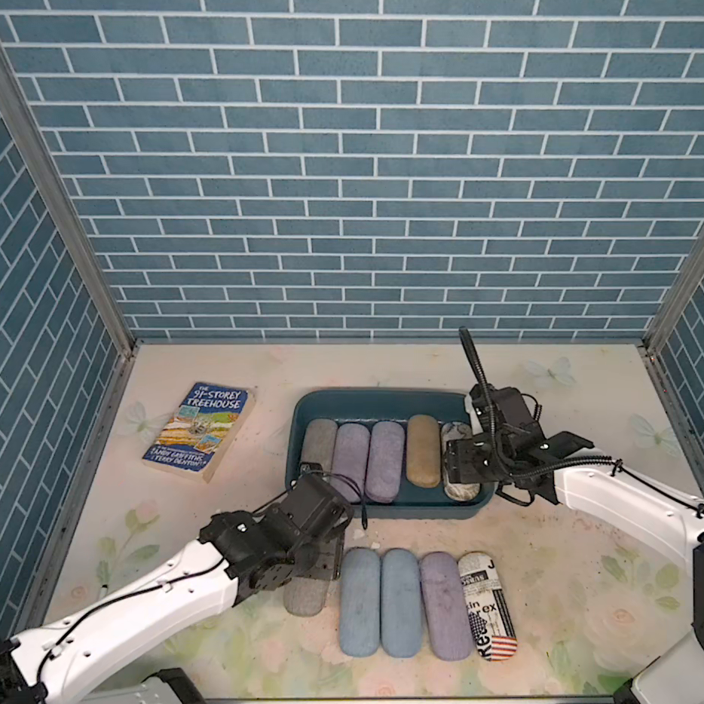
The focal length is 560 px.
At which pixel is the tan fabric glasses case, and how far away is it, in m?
(423, 430), 1.053 m
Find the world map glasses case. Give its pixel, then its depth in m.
(460, 491), 0.966 m
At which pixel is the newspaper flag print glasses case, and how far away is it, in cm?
(489, 618), 82.6 cm
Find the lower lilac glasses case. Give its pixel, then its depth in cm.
(451, 633), 81.1 cm
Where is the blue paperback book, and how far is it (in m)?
(198, 435), 1.043 m
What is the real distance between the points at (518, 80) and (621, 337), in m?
0.654
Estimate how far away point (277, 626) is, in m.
0.848
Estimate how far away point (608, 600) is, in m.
0.886
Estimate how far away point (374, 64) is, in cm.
83.2
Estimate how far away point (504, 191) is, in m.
0.990
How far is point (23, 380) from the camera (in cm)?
90.9
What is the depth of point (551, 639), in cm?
84.1
